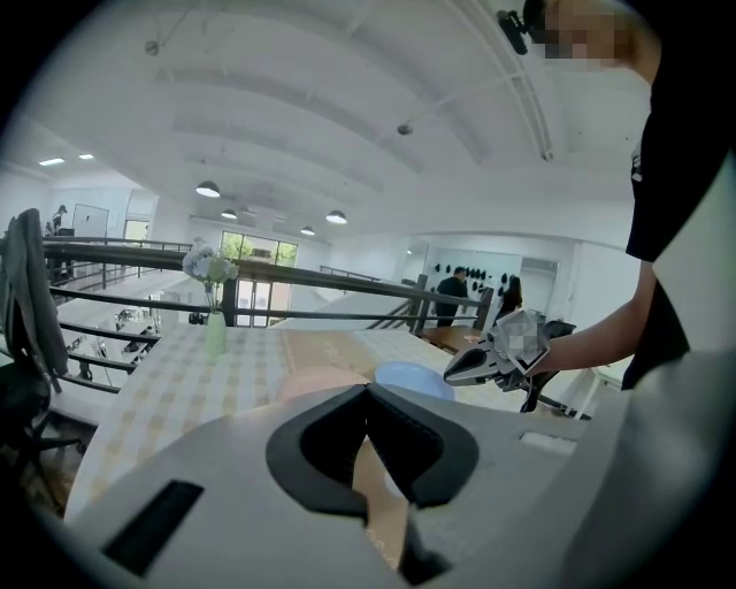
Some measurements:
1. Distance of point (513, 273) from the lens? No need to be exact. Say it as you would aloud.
Three hundred fourteen centimetres
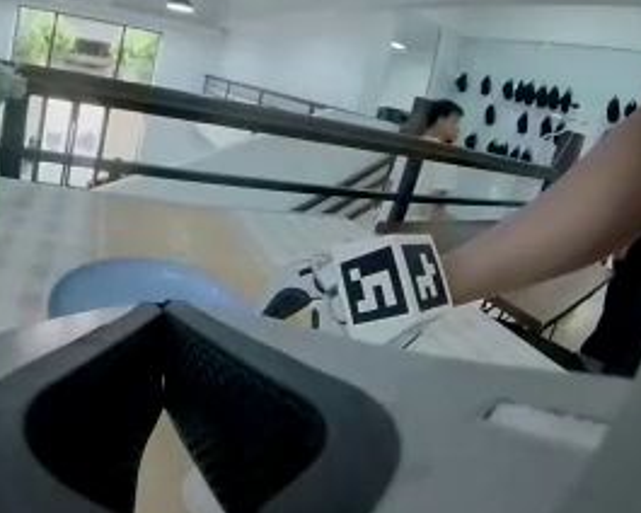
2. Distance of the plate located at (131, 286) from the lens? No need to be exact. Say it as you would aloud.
Fifty centimetres
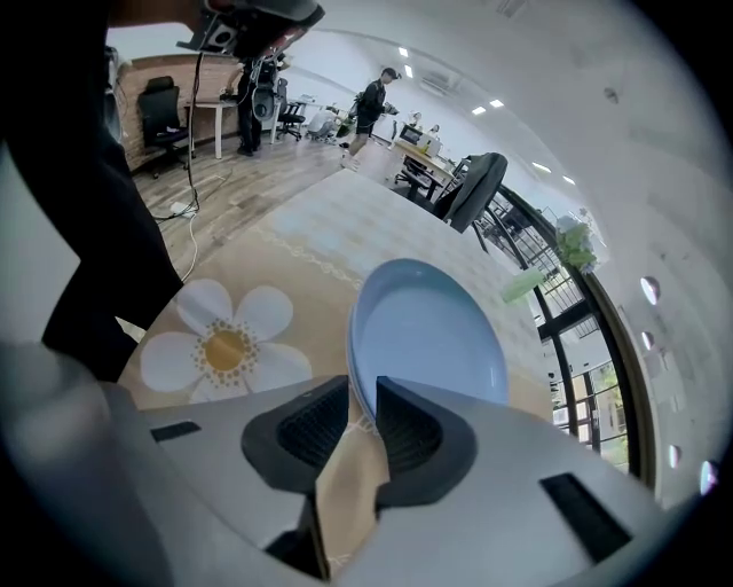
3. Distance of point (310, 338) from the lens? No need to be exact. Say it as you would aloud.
Eighteen centimetres
